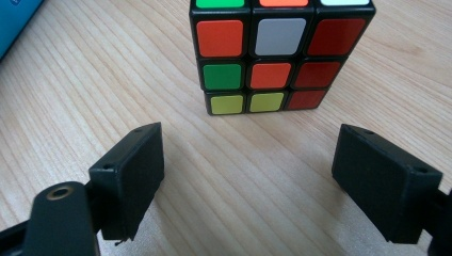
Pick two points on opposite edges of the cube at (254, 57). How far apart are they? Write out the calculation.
Actual span ≈ 5.1 cm
Endpoints: (196, 57), (346, 57)
Span in the image = 346 - 196 = 150 px
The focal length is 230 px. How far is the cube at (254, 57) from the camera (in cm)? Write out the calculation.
Distance = focal length × actual span / span in the image = 230 × 5.1 / 150 = 7.8 cm
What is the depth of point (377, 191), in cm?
6.9
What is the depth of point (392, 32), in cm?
14.4
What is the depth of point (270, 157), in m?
0.11
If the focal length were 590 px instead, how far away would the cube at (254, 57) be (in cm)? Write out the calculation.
Distance = focal length × actual span / span in the image = 590 × 5.1 / 150 = 20.1 cm
